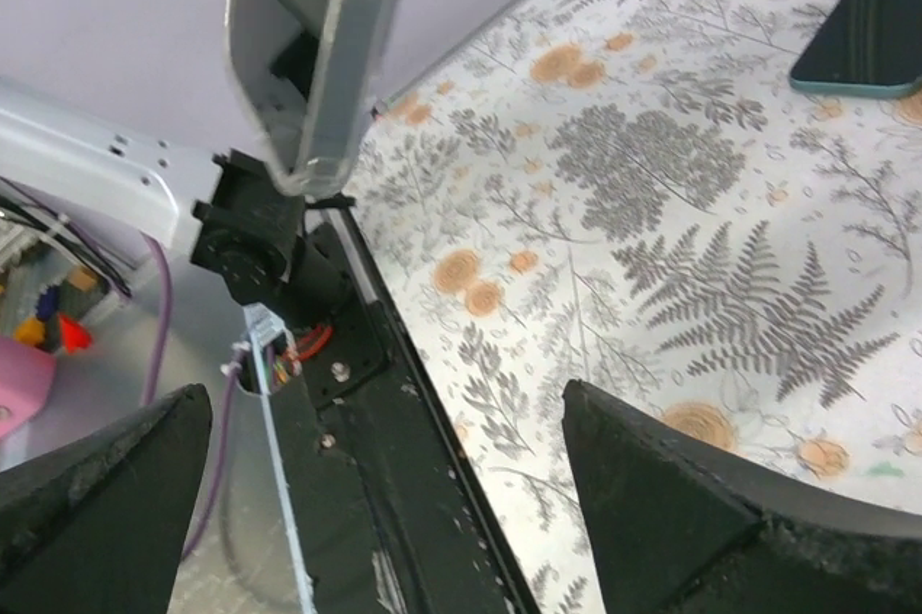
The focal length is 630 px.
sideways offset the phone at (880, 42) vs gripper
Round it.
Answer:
Right by 30 cm
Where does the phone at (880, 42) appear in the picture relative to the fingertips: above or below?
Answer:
Above
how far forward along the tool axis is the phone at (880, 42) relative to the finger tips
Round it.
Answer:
Approx. 28 cm
